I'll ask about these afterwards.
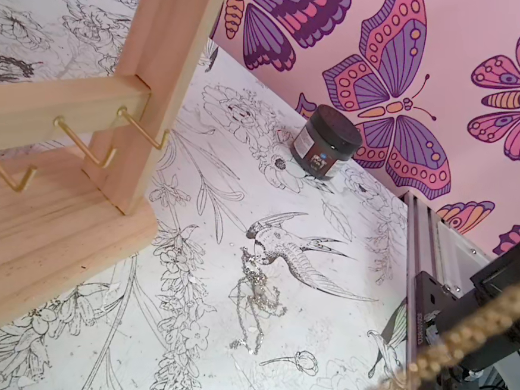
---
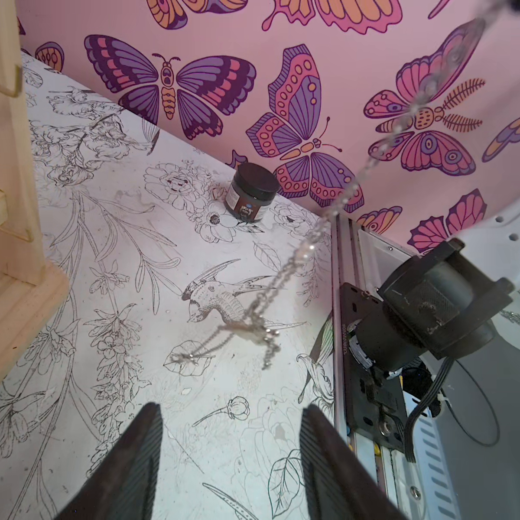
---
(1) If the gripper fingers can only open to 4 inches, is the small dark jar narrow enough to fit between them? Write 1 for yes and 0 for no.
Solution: 1
